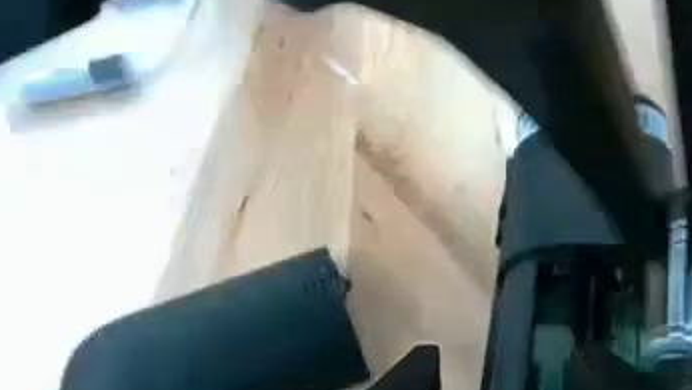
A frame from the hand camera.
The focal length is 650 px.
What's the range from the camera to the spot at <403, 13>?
~8.8 cm.
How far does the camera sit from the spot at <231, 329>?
~15.3 cm.
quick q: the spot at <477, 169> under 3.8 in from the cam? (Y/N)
N.
